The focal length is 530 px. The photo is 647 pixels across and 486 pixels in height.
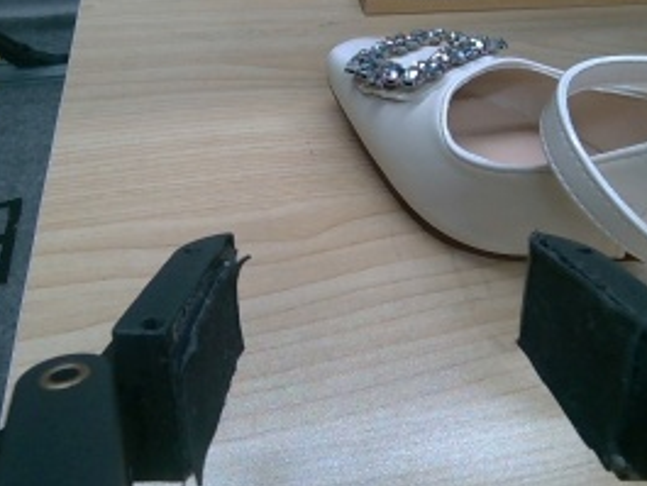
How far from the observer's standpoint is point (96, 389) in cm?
6.5

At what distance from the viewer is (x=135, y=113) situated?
234 millimetres

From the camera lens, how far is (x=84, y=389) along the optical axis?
0.065 m

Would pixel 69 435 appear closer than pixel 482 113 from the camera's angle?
Yes

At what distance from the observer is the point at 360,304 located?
179 mm

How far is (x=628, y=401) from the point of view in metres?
0.072

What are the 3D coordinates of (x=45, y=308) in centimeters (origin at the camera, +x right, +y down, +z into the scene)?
(-9.2, 2.2, 17.4)

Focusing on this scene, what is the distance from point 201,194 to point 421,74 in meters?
0.093

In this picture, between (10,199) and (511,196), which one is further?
(10,199)

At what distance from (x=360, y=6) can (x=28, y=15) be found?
50.10 inches

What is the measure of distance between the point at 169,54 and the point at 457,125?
14.4cm

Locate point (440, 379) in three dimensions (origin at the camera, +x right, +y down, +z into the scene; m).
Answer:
(0.036, 0.042, 0.164)

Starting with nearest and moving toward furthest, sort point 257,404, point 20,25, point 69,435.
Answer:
point 69,435 < point 257,404 < point 20,25

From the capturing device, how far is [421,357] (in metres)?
0.168

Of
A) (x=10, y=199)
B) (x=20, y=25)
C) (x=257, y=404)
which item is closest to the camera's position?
(x=257, y=404)

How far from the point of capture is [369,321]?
17.5cm

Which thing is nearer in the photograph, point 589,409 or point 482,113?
point 589,409

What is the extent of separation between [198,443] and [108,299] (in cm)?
11.2

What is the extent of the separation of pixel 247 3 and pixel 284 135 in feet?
0.363

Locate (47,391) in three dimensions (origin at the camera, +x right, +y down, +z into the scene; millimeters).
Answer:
(-34, 18, 65)

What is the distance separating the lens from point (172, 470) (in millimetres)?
74

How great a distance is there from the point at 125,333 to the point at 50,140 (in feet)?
3.818

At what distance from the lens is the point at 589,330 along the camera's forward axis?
0.263 feet
